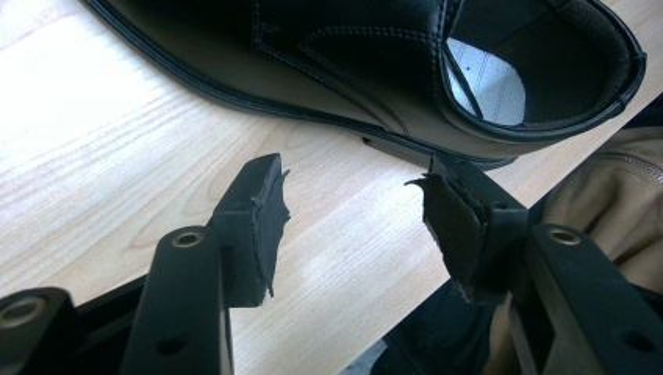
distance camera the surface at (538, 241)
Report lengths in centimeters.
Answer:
7.1 cm
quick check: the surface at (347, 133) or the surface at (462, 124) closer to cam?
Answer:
the surface at (462, 124)
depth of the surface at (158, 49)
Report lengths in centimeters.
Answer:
16.7 cm
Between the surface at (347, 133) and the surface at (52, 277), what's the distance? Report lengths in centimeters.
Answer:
17.3 cm
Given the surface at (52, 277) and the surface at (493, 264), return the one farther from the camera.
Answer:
the surface at (52, 277)
